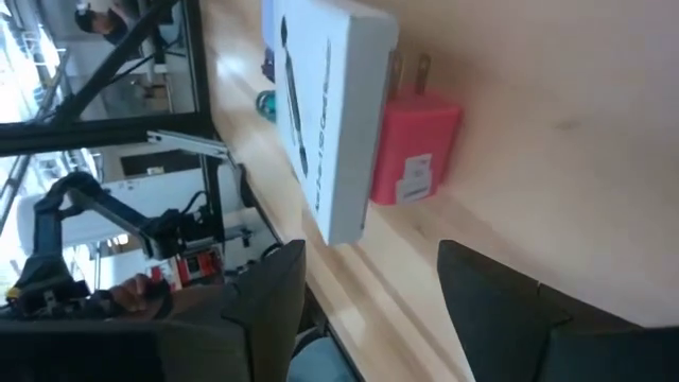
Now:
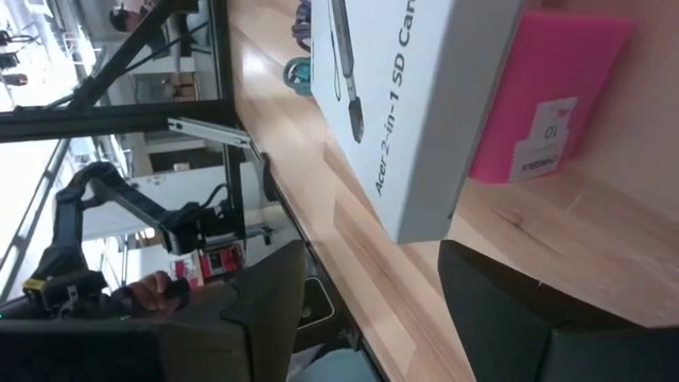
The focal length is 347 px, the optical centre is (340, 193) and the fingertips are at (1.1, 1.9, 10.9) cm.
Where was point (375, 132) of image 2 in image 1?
[313, 173]
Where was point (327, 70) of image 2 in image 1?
[286, 120]
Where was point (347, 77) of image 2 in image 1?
[297, 131]
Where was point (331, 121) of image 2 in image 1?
[291, 156]
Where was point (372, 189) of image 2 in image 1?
[313, 209]
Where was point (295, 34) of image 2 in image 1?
[264, 72]
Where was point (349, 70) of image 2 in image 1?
[298, 127]
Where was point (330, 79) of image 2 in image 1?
[288, 127]
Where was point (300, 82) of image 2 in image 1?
[269, 112]
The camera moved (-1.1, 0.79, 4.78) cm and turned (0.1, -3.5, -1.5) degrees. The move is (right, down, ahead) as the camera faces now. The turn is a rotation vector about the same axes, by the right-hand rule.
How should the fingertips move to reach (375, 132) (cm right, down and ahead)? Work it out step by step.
Match in image 1: (313, 173)
Lens distortion: small
Without the rotation = (313, 173) rotated by (-0.1, 3.5, 1.5) degrees = (335, 173)
Parallax in y = 173 − 132 = 41 px
Pixels from centre = 173 − 193 = -20 px
Depth = (focal length × move down − pixels from centre × move ahead) / parallax = (347 × 0.79 − (-20) × 4.78) / 41 = (274.13 − (-95.6)) / 41 = 369.73 / 41 = 9.0 cm
Right of the camera = (x − centre x) × depth / focal length = (375 − 340) × 9.0 / 347 = 0.9 cm
Down from the camera = (y − centre y) × depth / focal length = (132 − 193) × 9.0 / 347 = -1.6 cm
Offset = (right, down, depth) − fingertips = (0.9, -1.6, 9.0) − (1.1, 1.9, 10.9) = (-0.2, -3.5, -1.9) cm
Between the fingers? no
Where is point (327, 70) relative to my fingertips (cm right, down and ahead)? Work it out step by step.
Match in image 1: (286, 120)
Lens distortion: small
Without the rotation = (286, 120) rotated by (-0.1, 3.5, 1.5) degrees = (309, 120)
Parallax in y = 120 − 70 = 50 px
Pixels from centre = 120 − 193 = -73 px
Depth = (focal length × move down − pixels from centre × move ahead) / parallax = (347 × 0.79 − (-73) × 4.78) / 50 = (274.13 − (-348.94)) / 50 = 623.07 / 50 = 12.5 cm
Right of the camera = (x − centre x) × depth / focal length = (327 − 340) × 12.5 / 347 = -0.5 cm
Down from the camera = (y − centre y) × depth / focal length = (70 − 193) × 12.5 / 347 = -4.4 cm
Offset = (right, down, depth) − fingertips = (-0.5, -4.4, 12.5) − (1.1, 1.9, 10.9) = (-1.6, -6.3, 1.6) cm
Between the fingers? no
